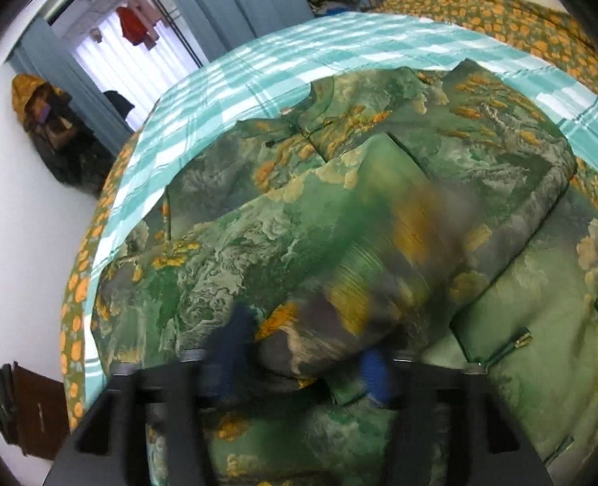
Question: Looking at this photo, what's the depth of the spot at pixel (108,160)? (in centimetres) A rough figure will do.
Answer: Roughly 155 centimetres.

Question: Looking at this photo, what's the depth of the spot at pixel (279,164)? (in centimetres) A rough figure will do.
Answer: Roughly 27 centimetres.

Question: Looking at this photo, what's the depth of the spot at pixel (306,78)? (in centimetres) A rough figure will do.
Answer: Roughly 44 centimetres.

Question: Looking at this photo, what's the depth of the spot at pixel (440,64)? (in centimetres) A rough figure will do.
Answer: Roughly 34 centimetres.

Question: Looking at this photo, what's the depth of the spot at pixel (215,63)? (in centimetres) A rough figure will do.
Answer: Roughly 106 centimetres.

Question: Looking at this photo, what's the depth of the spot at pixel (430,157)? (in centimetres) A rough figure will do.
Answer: Roughly 17 centimetres.

